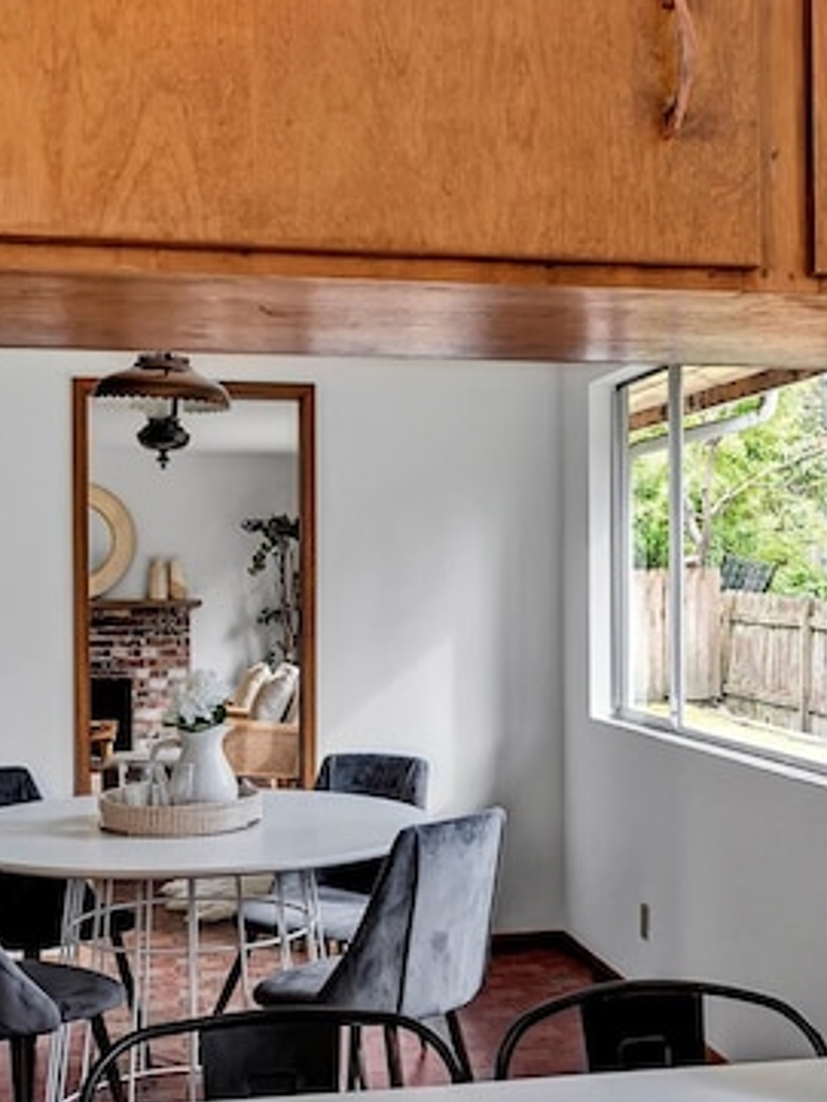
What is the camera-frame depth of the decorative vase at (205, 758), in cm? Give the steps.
Opposite edges: (205, 727), (205, 803)
Actual size across the view ≈ 19.3 cm
Apparent size = 803 - 727 = 76 px
Focal length ≈ 1480 px
Depth = focal length · actual size / apparent size = 1480 · 19.3 / 76 = 375.8 cm
